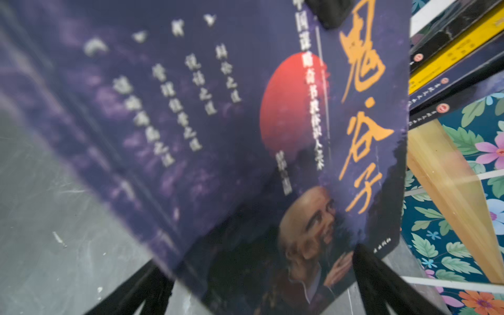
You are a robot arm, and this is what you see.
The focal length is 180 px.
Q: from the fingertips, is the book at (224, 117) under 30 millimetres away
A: no
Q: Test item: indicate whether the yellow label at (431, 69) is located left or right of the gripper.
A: right
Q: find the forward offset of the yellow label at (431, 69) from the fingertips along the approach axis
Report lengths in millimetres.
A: 115 millimetres
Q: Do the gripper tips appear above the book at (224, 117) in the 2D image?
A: no
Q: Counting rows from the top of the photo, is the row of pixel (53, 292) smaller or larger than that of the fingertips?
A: larger
